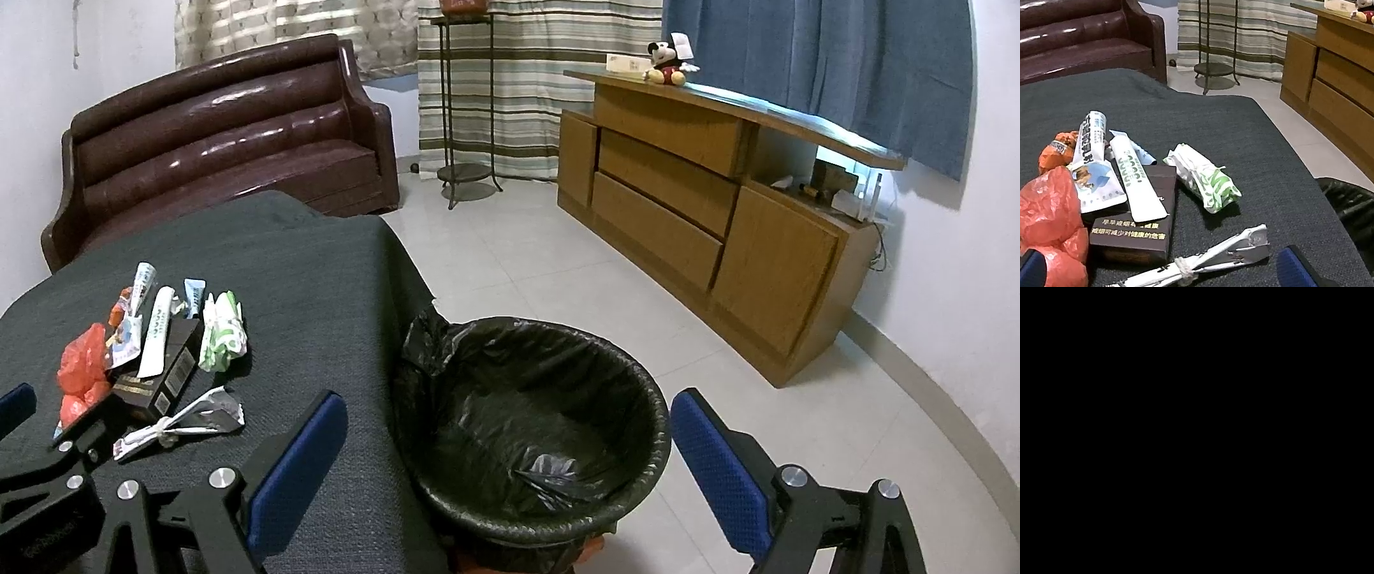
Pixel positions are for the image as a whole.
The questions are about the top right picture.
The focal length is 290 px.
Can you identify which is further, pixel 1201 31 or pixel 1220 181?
pixel 1201 31

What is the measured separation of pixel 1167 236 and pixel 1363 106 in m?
1.268

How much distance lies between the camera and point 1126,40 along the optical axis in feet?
6.091

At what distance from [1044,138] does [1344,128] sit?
133.9 cm

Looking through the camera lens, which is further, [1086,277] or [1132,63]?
[1132,63]

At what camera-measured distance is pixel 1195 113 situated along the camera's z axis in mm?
365

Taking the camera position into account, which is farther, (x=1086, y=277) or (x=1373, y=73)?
(x=1373, y=73)

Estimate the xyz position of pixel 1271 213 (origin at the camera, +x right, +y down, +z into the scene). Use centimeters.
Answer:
(6.0, 5.5, 21.6)

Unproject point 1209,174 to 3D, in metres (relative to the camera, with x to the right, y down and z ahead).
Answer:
(0.010, 0.022, 0.209)

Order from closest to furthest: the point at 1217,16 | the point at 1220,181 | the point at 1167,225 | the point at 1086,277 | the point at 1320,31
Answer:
the point at 1086,277, the point at 1167,225, the point at 1220,181, the point at 1320,31, the point at 1217,16

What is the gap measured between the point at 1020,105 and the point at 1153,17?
142.4 centimetres

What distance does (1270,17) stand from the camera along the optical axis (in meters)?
1.861

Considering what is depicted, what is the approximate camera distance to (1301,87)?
1.570m

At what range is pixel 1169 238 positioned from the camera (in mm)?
171

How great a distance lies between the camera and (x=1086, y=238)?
15.5cm

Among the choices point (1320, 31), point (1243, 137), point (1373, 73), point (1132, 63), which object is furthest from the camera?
point (1132, 63)

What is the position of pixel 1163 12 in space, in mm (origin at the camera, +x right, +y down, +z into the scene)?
(-239, -1070, 2123)

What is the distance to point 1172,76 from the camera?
2165 millimetres

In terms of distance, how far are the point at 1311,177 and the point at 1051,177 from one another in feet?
0.738

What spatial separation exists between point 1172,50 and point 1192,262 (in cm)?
231.5

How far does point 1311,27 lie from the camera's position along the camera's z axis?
1.748 metres

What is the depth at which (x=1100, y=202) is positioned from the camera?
172mm

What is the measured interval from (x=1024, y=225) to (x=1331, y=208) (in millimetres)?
232
